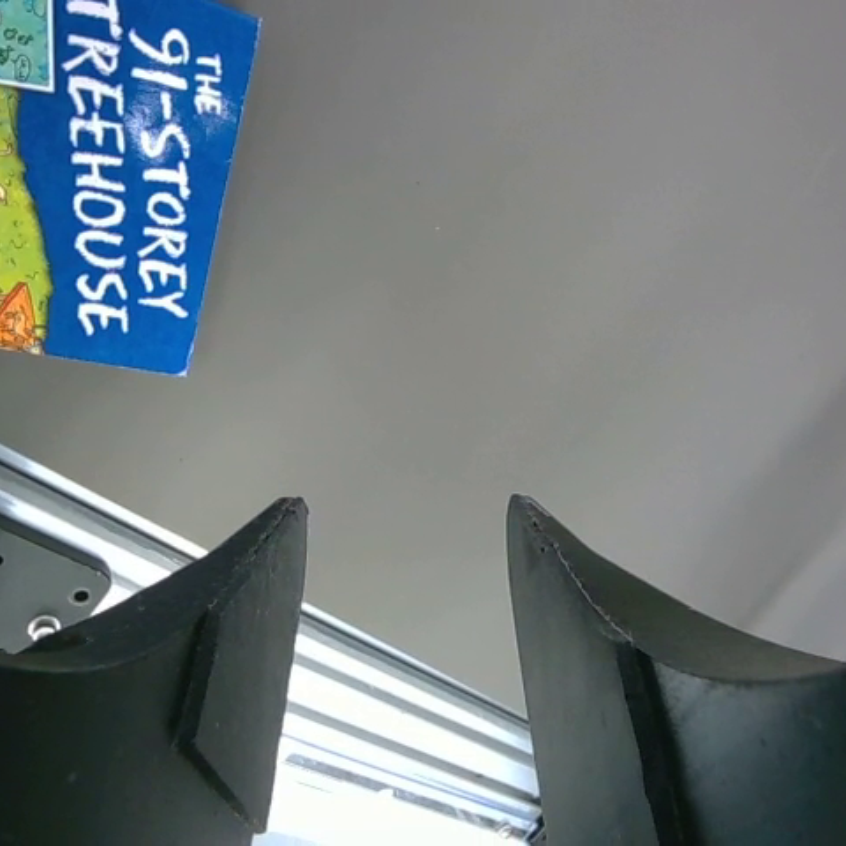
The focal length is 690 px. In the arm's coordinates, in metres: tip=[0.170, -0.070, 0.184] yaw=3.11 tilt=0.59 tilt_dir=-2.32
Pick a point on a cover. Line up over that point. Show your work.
Cover: pixel (32, 150)
Spot straight below the gripper: (243, 311)
Offset right in the picture ≈ -0.067 m
Offset up in the picture ≈ 0.069 m
Picture right, in the arm's axes = (cos(yaw), sin(yaw)) = (cos(3.11), sin(3.11)) = (-1.000, 0.032)
Picture up, in the arm's axes = (-sin(yaw), cos(yaw)) = (-0.032, -1.000)
Move = offset right × picture right + offset up × picture up = -0.067 × (-1.000, 0.032) + 0.069 × (-0.032, -1.000) = (0.065, -0.071) m
New position = tip + move = (0.170, -0.070) + (0.065, -0.071) = (0.235, -0.141) m
Length of the move = √(0.065² + (-0.071)²) = 0.096 m
Lined up already (within 0.02 m)? 0.096 ≥ 0.02, so no
